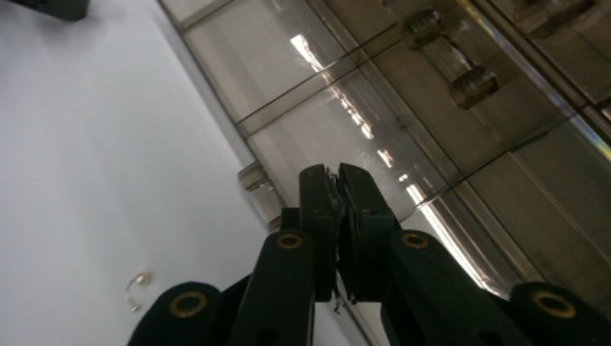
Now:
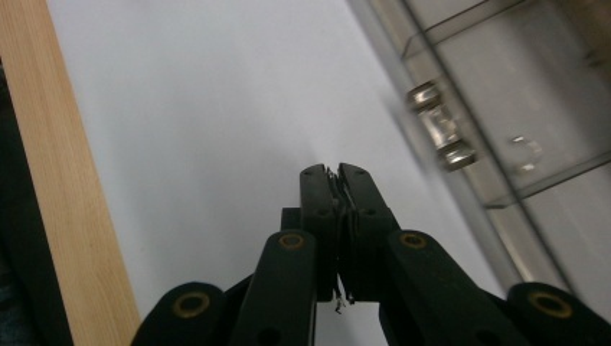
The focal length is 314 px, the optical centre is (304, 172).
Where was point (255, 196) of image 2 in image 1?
[120, 283]
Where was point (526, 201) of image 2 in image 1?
hidden
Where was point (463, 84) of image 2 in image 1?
[301, 154]
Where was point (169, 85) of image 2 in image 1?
[34, 183]
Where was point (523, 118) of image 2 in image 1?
hidden
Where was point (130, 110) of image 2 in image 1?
out of view
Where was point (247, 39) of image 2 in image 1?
[108, 132]
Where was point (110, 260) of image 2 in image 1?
out of view
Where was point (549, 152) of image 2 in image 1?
hidden
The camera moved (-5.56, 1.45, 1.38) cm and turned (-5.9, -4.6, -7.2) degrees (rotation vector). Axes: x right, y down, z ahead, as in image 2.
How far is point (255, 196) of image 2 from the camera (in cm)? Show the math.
In image 1: (120, 283)
Lens distortion: small
With the camera's turn undone = (120, 283) rotated by (5.9, 4.6, 7.2) degrees = (147, 223)
Shift in x = 147 − 255 = -108 px
Pixels from centre = 147 − 304 = -157 px
Depth = (focal length × move right − pixels from centre × move ahead) ÷ shift = (314 × (-5.56) − (-157) × 1.38) ÷ (-108) = (-1745.84 − (-216.66)) ÷ (-108) = -1529.18 ÷ (-108) = 14.2 cm
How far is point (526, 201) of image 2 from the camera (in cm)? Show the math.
In image 1: hidden, so can't triangulate
Depth by eye ≈ 12.5 cm
